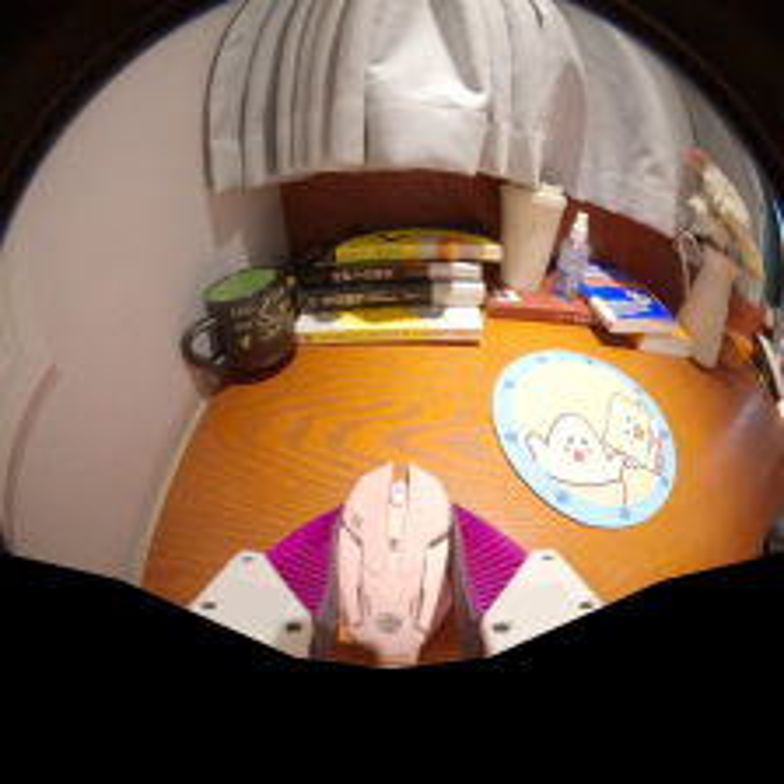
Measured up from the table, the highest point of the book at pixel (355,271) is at 7.0 cm.
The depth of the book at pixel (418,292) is 33.8 cm.
